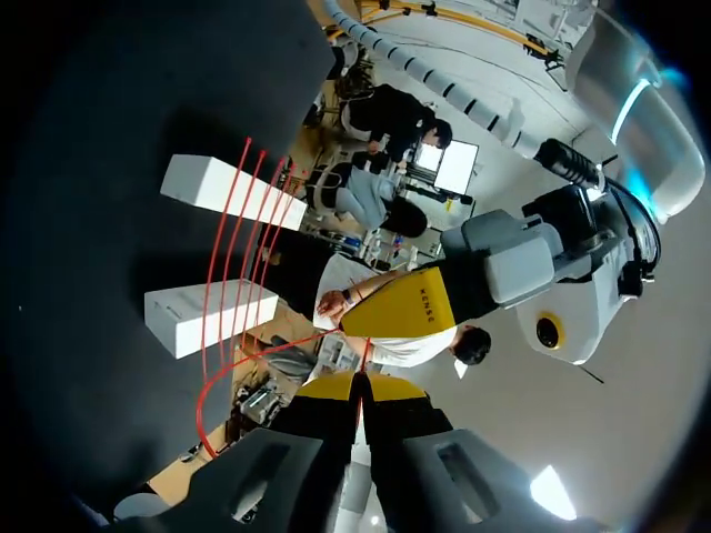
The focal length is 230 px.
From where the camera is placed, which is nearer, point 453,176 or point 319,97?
point 319,97

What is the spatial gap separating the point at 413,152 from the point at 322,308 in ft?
6.532

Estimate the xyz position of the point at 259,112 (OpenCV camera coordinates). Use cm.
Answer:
(-19.7, -30.7, 34.4)

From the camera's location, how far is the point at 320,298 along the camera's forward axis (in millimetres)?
1050

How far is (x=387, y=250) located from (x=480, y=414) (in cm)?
304.1

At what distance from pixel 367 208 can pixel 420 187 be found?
237.2cm

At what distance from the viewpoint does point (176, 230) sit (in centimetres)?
28.9

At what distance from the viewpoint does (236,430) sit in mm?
2028

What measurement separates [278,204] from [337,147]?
194.5cm

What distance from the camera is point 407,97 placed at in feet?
4.041

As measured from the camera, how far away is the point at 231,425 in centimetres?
193.4

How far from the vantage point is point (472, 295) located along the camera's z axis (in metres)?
0.088

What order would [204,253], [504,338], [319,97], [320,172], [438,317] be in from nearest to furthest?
[438,317], [204,253], [320,172], [319,97], [504,338]

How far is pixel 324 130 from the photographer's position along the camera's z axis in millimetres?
1926

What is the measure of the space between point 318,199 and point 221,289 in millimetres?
1079

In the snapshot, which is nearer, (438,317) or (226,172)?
(438,317)

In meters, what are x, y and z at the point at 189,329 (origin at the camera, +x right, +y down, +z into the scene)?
(-0.245, 0.082, 0.261)

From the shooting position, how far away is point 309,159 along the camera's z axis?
191.6cm

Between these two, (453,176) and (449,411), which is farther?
(449,411)

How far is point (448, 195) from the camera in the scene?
3.150 metres

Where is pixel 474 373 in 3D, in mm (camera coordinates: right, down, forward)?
(1581, 1425, 2776)

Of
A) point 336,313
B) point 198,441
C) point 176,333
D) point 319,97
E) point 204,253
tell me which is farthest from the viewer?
point 319,97

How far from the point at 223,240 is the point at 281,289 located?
792 millimetres
